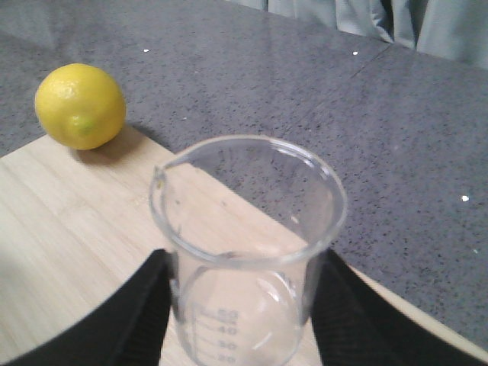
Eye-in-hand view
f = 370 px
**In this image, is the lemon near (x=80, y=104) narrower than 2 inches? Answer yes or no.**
no

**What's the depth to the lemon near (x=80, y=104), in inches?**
about 10.5 inches

